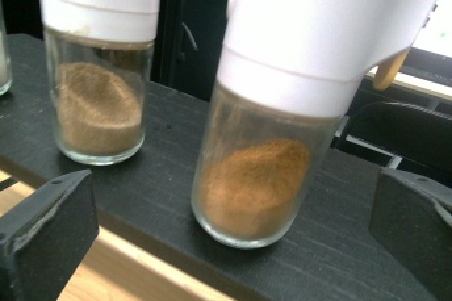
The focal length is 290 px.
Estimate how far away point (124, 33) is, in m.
0.14
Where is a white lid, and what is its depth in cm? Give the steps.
Location: (120, 21)
Edge pixels: (44, 21), (157, 21)
Apparent size = 157 - 44 = 113 px
Physical size ~ 5.3 cm
Depth = focal length * physical size / apparent size = 290 * 5.3 / 113 = 13.6 cm
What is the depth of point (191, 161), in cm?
19.4
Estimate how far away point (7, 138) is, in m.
0.17
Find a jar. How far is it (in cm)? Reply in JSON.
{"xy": [99, 32], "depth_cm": 13.2}
